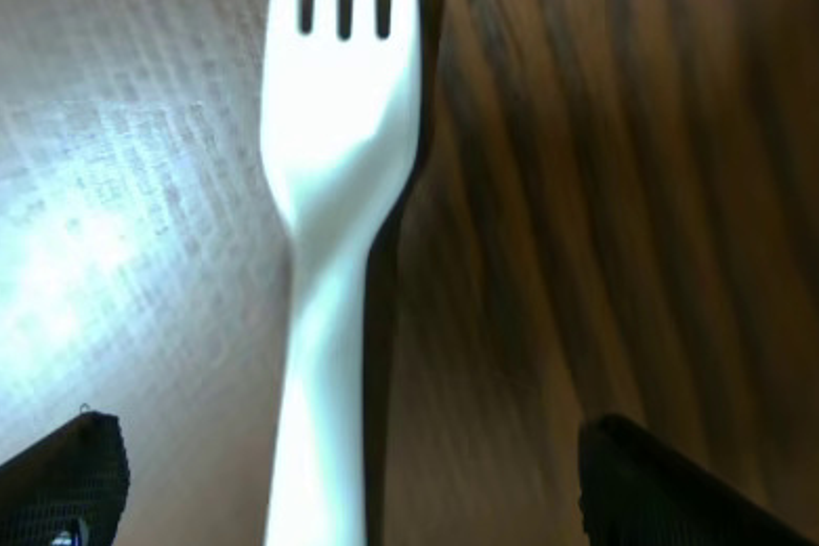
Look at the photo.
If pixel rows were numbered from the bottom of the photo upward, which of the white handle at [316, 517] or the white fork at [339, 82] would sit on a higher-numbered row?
the white fork
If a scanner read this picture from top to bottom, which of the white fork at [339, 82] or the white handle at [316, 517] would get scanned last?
the white handle
